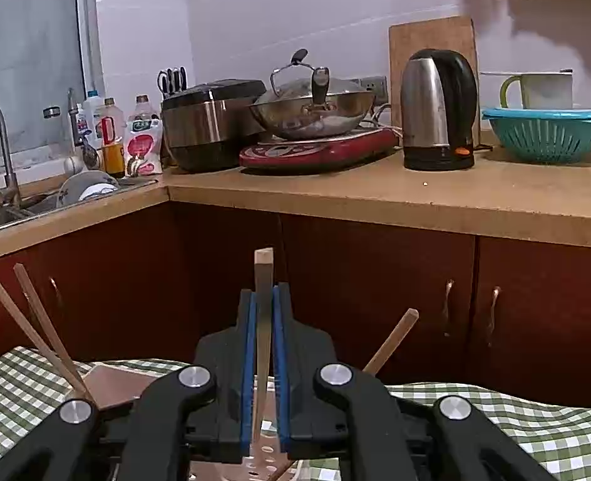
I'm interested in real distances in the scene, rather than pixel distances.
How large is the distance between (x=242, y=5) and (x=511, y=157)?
3.679 ft

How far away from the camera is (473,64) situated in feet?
2.783

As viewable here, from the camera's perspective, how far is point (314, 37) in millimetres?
1146

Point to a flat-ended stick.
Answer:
(262, 333)

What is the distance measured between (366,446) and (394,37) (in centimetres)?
112.1

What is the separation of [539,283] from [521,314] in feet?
0.184

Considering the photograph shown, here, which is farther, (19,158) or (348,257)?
(19,158)

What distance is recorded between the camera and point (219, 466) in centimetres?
22.4

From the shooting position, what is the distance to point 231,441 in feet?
0.214

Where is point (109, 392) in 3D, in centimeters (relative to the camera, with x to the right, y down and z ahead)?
(-15.8, 13.7, 29.0)

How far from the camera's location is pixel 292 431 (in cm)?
6.7

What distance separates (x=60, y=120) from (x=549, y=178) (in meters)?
1.558

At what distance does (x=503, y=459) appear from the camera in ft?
0.177

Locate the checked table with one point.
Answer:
(574, 446)

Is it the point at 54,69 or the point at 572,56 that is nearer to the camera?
the point at 572,56

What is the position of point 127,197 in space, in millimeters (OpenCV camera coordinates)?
(-391, -95, 835)

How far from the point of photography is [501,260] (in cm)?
47.7

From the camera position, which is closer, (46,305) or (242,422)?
(242,422)

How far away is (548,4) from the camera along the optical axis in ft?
2.215
